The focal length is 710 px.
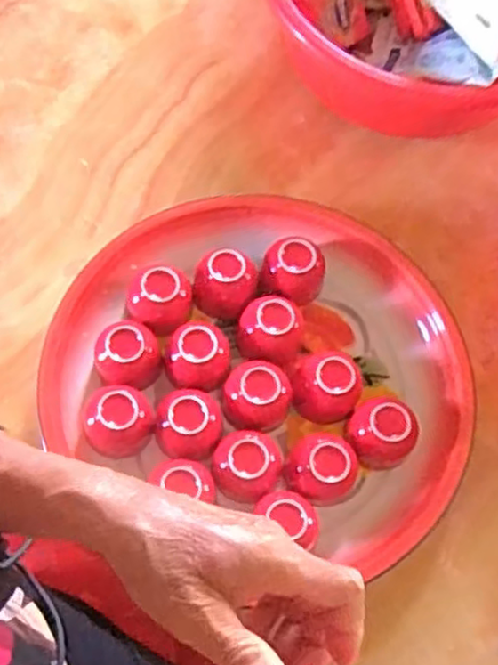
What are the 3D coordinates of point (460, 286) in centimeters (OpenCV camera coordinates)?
(18.6, -3.6, 66.3)

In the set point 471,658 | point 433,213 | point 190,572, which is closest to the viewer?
point 190,572

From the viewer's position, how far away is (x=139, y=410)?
54.3cm

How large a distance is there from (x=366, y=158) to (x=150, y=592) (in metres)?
0.52

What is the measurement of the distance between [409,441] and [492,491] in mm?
90

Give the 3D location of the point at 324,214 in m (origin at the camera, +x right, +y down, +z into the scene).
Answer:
(0.062, -0.097, 0.638)

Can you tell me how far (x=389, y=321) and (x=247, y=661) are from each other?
1.314 ft

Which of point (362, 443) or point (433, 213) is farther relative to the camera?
point (433, 213)

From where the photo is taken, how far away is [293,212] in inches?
24.99

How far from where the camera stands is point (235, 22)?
0.75 meters

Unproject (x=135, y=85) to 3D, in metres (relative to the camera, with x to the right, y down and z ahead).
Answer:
(-0.113, -0.233, 0.717)

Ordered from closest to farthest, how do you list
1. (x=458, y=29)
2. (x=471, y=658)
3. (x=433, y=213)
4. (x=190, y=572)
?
(x=190, y=572), (x=471, y=658), (x=458, y=29), (x=433, y=213)

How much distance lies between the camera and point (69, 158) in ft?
2.22

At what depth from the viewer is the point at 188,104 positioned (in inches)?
27.86

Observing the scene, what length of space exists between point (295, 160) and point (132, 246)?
0.611 feet

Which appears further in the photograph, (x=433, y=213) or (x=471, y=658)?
(x=433, y=213)

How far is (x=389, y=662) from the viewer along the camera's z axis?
514 mm

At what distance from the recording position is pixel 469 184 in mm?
698

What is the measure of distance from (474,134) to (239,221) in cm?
24.9

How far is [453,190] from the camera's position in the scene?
27.39 inches

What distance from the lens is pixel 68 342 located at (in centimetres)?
59.4

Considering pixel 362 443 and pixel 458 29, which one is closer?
pixel 362 443

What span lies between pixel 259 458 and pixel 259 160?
0.982ft
